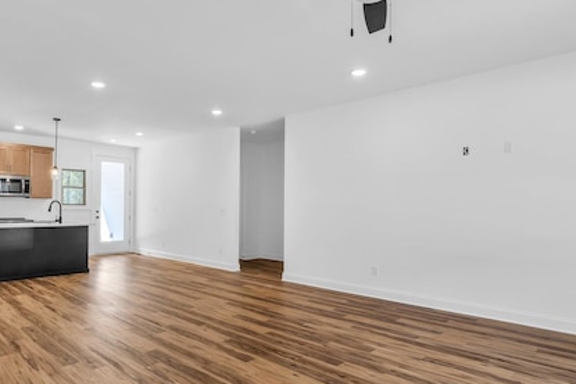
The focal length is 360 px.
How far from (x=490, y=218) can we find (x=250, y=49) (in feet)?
10.7

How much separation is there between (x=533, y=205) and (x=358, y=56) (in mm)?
2445

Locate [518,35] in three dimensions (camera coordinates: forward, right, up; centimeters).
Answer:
(358, 206, 141)

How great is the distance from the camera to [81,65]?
3.94m

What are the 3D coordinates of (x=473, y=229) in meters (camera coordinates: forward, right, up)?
(4.47, 2.15, -0.45)

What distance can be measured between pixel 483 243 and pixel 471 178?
2.52ft

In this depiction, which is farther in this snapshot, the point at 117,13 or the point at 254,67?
the point at 254,67

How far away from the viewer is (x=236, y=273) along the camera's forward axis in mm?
6739

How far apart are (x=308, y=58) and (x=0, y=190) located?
6.88 m

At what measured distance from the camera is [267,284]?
582 cm

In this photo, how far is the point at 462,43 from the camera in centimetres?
371

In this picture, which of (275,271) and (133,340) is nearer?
(133,340)

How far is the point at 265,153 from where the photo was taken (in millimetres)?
9021

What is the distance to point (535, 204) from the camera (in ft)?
13.5

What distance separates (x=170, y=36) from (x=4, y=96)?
334cm

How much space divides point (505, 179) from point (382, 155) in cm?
149

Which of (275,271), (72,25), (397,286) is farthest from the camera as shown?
(275,271)

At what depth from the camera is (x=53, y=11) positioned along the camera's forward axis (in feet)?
9.25

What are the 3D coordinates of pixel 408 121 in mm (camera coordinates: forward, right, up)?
(5018, 1559, 921)

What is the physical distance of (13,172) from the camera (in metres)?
7.10

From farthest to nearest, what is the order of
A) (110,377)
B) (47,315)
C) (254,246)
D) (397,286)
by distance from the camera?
(254,246), (397,286), (47,315), (110,377)

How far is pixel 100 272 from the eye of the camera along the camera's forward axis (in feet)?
21.4

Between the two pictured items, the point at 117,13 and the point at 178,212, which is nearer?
the point at 117,13
